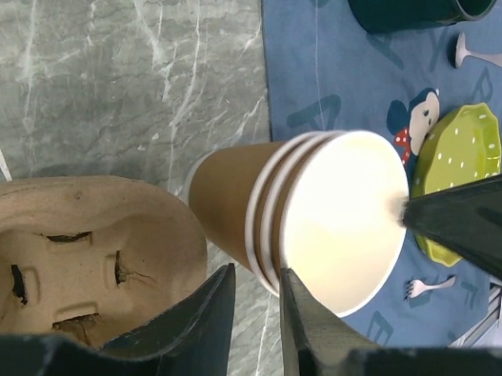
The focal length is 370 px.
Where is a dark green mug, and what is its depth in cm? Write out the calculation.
Pixel: (379, 16)
Opposite edges: (355, 16), (483, 16)
Size in pixels = 483 - 355 = 128 px
Real size ≈ 9.2 cm
Depth = focal length * real size / size in pixels = 370 * 9.2 / 128 = 26.6 cm
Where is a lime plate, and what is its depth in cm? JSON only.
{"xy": [461, 151], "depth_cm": 44.9}
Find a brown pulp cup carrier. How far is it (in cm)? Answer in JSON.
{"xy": [83, 257], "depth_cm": 18.7}
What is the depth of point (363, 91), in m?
0.321
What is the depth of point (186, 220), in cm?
17.2
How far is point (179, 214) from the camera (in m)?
0.169
